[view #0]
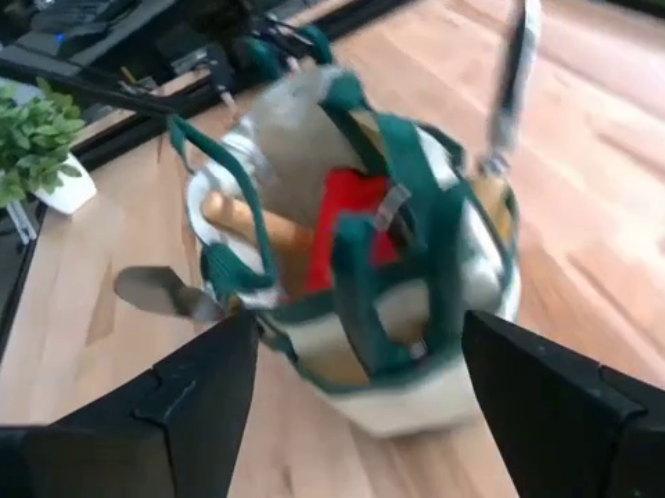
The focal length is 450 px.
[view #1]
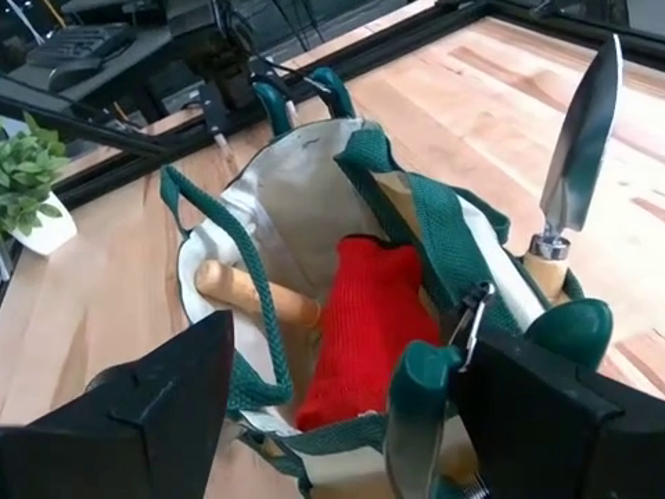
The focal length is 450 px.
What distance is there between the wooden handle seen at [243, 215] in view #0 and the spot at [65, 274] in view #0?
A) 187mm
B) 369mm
B
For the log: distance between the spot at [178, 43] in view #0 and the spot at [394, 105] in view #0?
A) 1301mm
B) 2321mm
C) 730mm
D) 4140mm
C
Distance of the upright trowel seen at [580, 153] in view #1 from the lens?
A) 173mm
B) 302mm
A
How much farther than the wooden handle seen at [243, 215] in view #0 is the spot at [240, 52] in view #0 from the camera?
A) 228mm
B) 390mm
B
